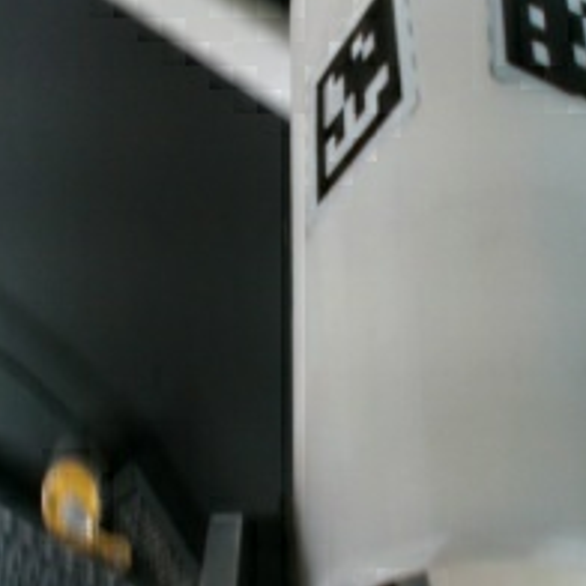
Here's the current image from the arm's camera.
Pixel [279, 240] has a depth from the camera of 31.6 cm.
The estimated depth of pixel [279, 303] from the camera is 32.9 cm.
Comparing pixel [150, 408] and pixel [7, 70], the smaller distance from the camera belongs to pixel [7, 70].
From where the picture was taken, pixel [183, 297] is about 33.8 cm away.
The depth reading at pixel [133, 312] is 34.0 cm.
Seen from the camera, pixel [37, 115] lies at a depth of 30.1 cm.
